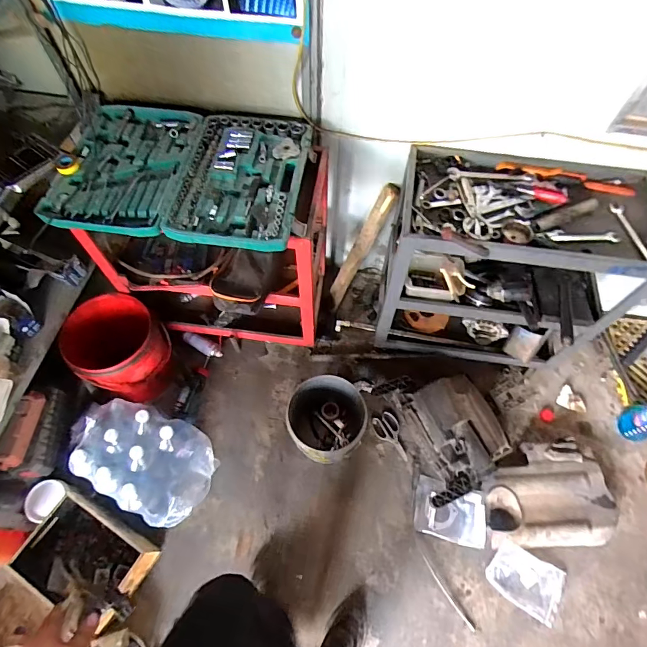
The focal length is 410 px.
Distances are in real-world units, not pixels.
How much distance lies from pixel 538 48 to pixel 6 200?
135.3 centimetres

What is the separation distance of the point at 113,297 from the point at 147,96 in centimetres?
63.2

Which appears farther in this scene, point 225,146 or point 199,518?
point 199,518

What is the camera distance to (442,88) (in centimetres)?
111.2

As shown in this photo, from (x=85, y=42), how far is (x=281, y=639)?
1457 millimetres

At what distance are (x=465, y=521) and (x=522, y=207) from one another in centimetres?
95.8

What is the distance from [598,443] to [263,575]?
116.4cm

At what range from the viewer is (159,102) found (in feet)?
4.01

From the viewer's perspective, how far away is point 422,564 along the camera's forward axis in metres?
1.25

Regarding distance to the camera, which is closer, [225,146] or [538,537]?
[225,146]

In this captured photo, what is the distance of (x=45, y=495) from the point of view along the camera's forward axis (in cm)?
112.3

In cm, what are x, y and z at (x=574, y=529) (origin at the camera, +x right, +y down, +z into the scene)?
(75.9, 62.2, 122.9)

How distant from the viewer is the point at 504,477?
4.404 feet

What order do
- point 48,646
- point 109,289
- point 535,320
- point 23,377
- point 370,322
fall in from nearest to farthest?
point 48,646 < point 23,377 < point 535,320 < point 109,289 < point 370,322

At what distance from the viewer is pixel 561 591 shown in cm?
118.9

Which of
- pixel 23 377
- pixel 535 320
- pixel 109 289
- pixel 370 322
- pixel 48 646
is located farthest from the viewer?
pixel 370 322

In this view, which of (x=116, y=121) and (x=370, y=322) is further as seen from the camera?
(x=370, y=322)

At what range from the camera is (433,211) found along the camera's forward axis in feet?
3.64

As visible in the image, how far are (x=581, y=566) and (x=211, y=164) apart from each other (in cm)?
155.7

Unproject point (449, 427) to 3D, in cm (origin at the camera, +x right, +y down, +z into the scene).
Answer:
(39.8, 32.7, 128.1)

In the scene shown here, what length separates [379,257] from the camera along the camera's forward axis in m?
1.62

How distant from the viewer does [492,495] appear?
1292 mm

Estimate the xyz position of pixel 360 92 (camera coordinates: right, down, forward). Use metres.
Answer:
(0.101, -0.633, 1.116)
